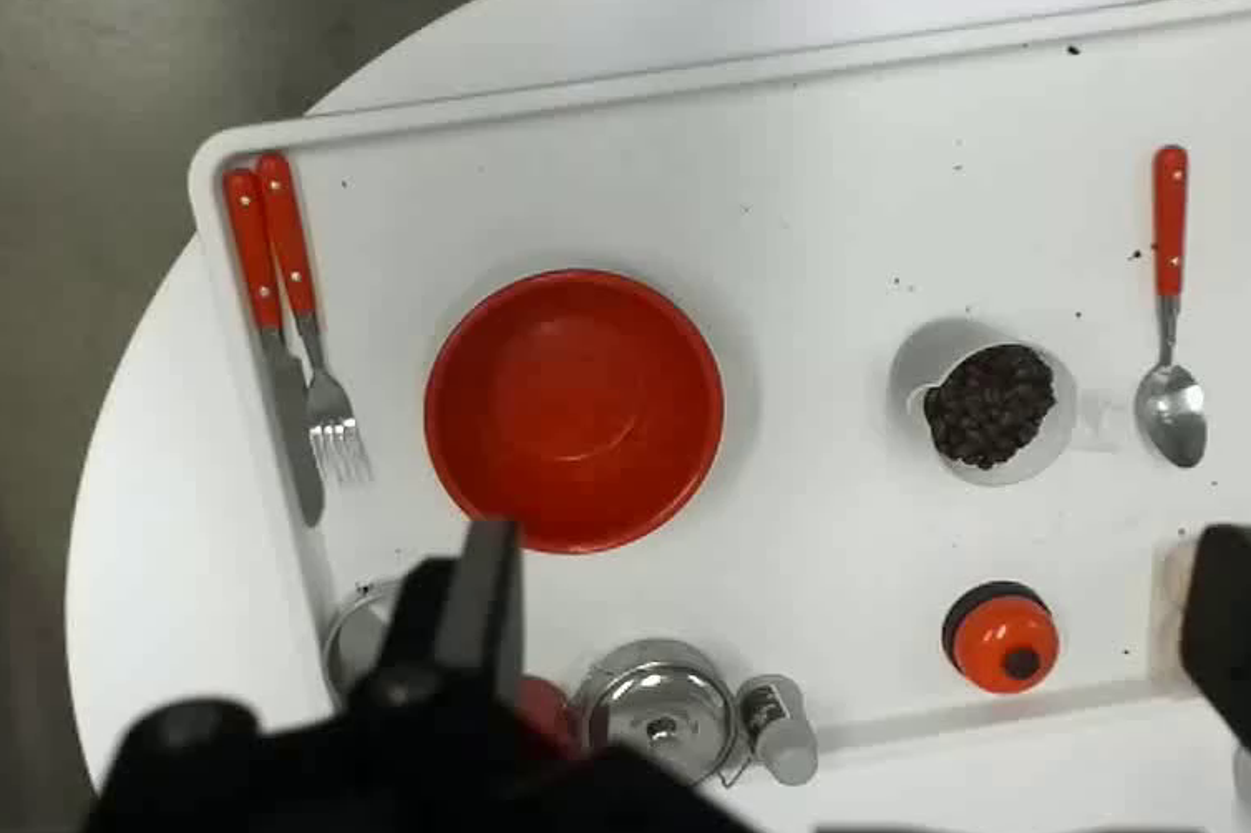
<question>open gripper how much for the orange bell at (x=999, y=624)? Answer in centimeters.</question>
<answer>6.9 centimeters</answer>
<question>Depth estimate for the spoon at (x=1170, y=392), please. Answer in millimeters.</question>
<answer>742 millimeters</answer>
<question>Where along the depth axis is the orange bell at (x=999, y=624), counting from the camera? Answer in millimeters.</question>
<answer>759 millimeters</answer>
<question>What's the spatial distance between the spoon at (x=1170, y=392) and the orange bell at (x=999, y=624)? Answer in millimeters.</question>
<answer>176 millimeters</answer>
